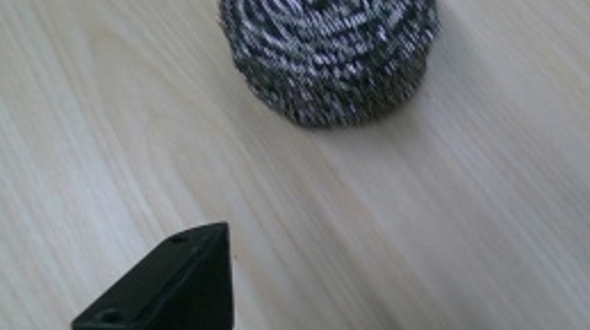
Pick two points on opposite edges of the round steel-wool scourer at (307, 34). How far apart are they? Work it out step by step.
Physical size ≈ 5.3 cm
Endpoints: (226, 34), (436, 34)
Apparent size = 436 - 226 = 210 px
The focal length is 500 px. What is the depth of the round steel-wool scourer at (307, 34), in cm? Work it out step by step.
Depth = focal length * physical size / apparent size = 500 * 5.3 / 210 = 12.6 cm
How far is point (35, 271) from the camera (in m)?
0.144
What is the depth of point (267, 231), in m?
0.146
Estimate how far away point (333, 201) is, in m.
0.148
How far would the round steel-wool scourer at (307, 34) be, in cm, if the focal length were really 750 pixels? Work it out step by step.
Depth = focal length * physical size / apparent size = 750 * 5.3 / 210 = 18.9 cm
